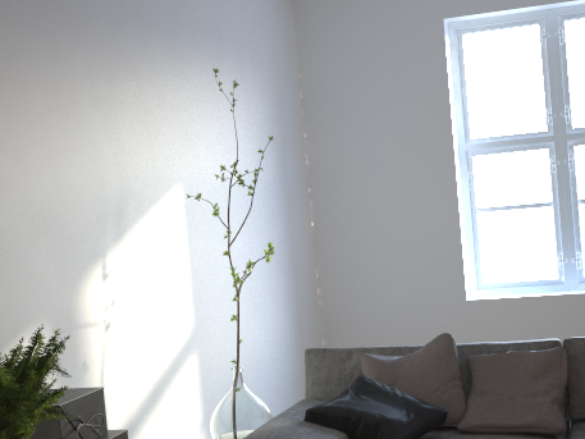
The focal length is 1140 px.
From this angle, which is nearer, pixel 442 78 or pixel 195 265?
pixel 195 265

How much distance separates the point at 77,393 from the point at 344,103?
12.4ft

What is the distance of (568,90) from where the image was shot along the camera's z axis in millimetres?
6959

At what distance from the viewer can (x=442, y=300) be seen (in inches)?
275

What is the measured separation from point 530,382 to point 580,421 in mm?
298

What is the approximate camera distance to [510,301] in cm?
688

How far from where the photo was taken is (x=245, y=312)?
230 inches

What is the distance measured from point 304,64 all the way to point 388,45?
0.55 metres

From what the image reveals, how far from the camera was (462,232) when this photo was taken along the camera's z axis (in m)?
7.02

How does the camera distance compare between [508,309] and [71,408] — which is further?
[508,309]

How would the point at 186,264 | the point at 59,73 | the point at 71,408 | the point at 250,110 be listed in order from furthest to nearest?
1. the point at 250,110
2. the point at 186,264
3. the point at 59,73
4. the point at 71,408

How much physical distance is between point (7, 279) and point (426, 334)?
3.84m

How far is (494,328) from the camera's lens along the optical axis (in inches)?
272

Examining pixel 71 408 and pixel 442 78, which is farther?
pixel 442 78

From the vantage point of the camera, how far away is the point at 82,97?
14.1 ft

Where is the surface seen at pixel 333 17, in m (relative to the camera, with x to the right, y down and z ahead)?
(0.25, -1.25, 7.12)

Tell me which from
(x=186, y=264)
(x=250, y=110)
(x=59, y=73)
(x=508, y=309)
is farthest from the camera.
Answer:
(x=508, y=309)

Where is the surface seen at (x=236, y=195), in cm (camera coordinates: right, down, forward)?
(-29, -12, 587)

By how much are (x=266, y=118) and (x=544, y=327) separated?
2086mm

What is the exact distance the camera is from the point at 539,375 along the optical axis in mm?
4453

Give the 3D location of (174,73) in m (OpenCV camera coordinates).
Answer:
(-0.54, -0.67, 5.20)

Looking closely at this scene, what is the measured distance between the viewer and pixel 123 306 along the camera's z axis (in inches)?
176

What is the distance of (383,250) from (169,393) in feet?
8.42
